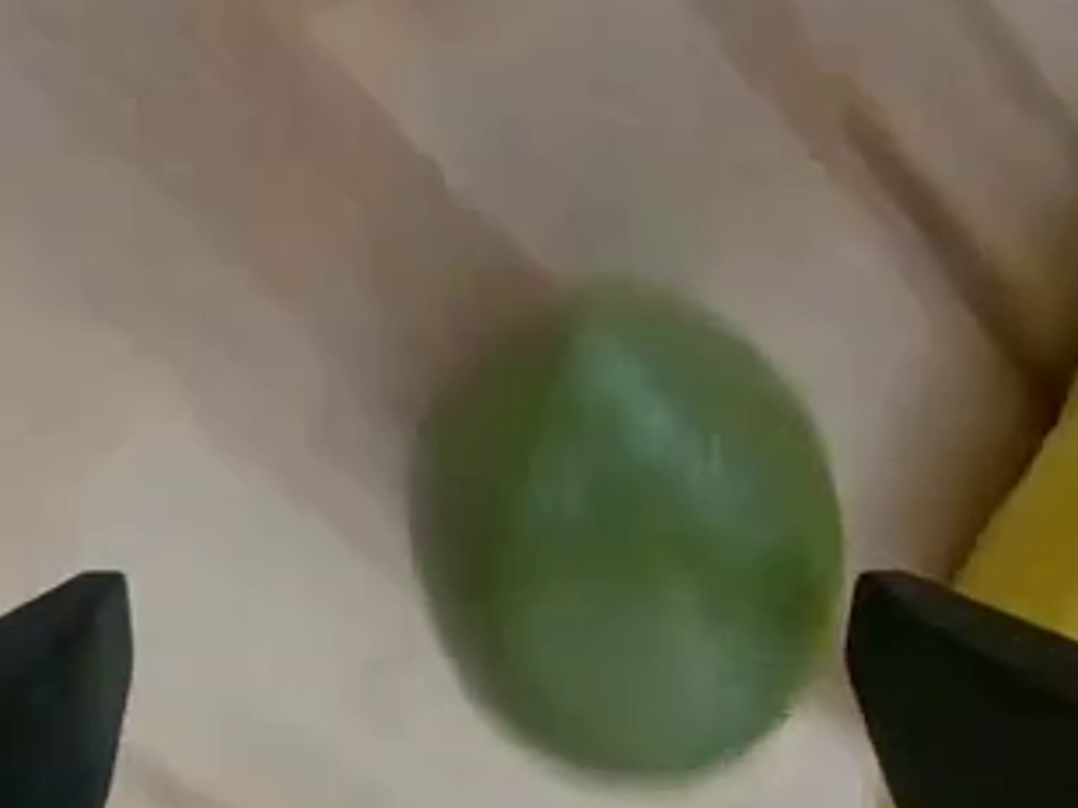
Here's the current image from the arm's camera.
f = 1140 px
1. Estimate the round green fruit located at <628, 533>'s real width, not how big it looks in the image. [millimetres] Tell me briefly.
The estimated width of the round green fruit located at <628, 533> is 58 millimetres.
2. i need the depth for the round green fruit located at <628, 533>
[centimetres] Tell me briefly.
Measured from the camera, the round green fruit located at <628, 533> is 13.9 centimetres away.
